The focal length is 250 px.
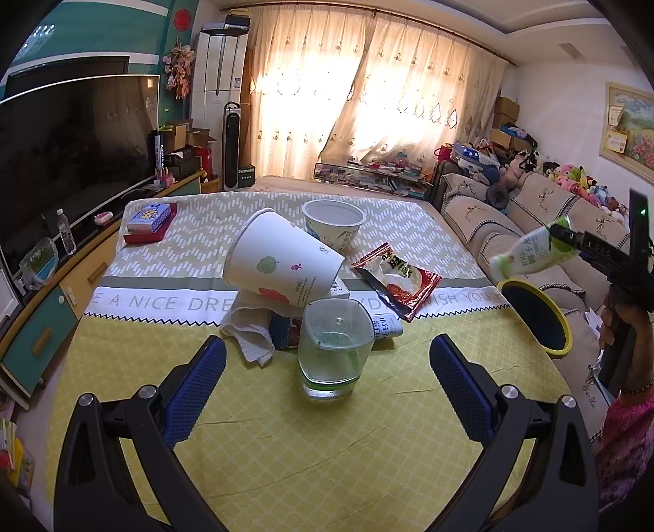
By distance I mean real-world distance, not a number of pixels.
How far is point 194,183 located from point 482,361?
2188 mm

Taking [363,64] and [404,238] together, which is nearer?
[404,238]

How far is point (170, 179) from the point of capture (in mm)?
1496

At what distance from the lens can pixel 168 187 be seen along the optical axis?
147.8 centimetres

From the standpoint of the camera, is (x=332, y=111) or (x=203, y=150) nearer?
(x=203, y=150)

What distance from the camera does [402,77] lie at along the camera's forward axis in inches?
81.75

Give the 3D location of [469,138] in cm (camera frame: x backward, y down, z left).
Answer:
(-234.8, -156.2, -172.6)

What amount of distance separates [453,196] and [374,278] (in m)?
2.135

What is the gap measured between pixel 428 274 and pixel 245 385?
25.6 cm

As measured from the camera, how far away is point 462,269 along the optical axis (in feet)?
1.279

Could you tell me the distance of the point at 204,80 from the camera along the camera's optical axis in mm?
1695

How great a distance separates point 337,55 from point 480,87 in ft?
5.548

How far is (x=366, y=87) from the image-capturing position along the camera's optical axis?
2.206 metres

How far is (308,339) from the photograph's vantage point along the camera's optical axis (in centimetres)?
15.8

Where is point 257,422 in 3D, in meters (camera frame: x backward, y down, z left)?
(-0.162, 0.116, 0.051)

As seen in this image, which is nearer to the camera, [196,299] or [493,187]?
[196,299]

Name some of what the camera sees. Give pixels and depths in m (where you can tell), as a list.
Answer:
- glass (335,348)
- curtains (368,94): 2.256 m
- yellow bin (536,317): 0.454 m
- bottle (527,256)

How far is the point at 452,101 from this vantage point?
2141 mm
